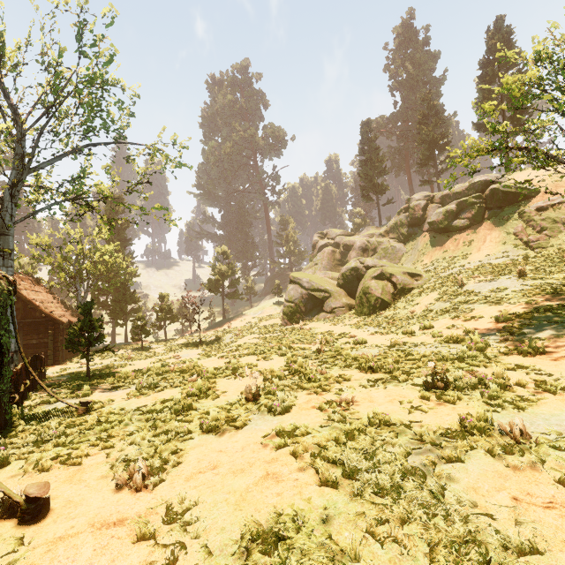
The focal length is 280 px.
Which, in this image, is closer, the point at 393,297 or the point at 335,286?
the point at 393,297

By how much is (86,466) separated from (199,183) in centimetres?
8134

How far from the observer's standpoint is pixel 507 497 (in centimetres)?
314

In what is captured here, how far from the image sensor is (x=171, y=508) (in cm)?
354

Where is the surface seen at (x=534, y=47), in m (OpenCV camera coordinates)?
(7.76, -7.24, 8.70)

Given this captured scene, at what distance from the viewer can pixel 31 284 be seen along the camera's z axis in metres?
25.9

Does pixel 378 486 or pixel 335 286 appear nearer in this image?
pixel 378 486

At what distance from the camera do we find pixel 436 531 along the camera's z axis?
2.79 m

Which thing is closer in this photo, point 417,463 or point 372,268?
point 417,463

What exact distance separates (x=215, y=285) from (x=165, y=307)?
805cm

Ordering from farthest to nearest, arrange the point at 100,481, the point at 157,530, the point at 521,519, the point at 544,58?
1. the point at 544,58
2. the point at 100,481
3. the point at 157,530
4. the point at 521,519

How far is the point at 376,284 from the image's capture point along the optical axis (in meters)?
21.7

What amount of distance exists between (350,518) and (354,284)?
77.3ft

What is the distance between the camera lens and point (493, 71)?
28.6 m

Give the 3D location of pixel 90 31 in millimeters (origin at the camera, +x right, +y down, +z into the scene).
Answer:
(-7551, -9877, 11109)

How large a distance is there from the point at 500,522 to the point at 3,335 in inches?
366

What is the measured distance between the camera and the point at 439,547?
8.55 ft

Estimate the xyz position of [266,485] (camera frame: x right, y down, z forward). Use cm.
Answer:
(-22, 275, 384)

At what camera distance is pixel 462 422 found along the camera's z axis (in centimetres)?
480

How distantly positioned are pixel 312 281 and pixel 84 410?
68.8 feet

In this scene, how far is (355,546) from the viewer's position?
2.73 m

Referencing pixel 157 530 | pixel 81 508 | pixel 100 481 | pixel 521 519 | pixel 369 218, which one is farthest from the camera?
pixel 369 218

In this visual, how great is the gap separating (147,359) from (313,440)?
20.9 metres
